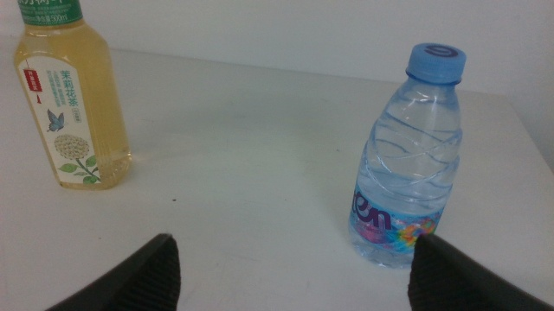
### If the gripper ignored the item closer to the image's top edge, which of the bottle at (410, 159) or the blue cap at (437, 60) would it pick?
the bottle

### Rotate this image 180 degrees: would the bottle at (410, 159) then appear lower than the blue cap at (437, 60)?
no

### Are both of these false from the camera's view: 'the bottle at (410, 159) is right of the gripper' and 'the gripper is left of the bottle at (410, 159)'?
no

